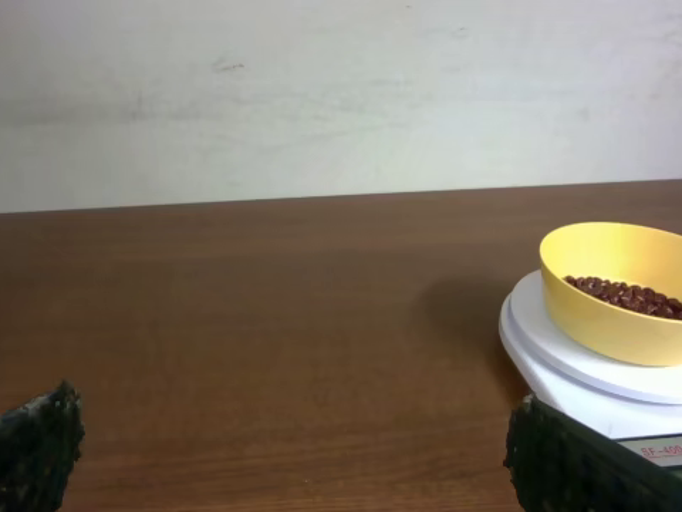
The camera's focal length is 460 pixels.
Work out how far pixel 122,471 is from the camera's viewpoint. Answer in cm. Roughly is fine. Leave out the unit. 27
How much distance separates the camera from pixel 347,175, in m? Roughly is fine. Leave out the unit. 0.62
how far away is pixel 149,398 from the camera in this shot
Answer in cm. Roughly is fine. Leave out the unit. 32
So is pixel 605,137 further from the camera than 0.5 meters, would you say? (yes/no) Yes.
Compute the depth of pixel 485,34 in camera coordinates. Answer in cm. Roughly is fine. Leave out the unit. 56
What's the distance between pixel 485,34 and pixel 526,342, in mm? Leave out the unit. 393
